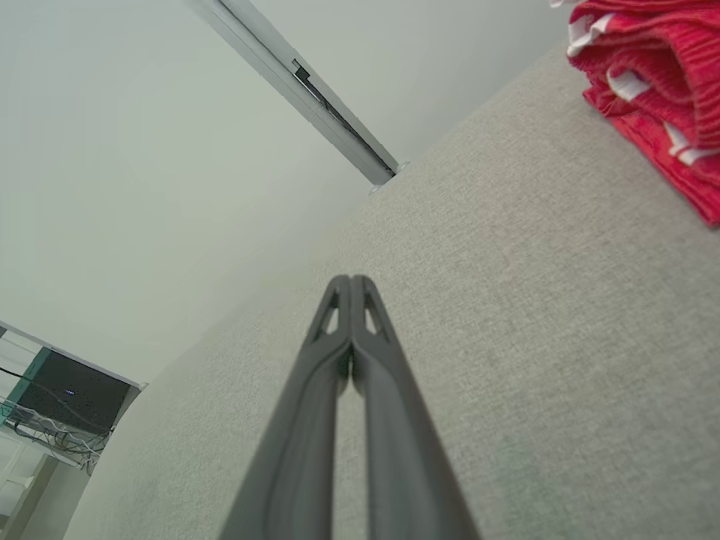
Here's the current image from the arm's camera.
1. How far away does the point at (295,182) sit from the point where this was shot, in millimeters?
Maybe 712 mm.
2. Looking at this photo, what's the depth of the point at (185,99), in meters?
Its depth is about 0.608 m.
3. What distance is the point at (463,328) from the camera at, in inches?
8.1 in or so.
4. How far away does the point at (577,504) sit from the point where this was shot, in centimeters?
That's 13.1 cm.
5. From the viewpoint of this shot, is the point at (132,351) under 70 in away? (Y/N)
Y
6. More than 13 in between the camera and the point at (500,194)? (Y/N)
N
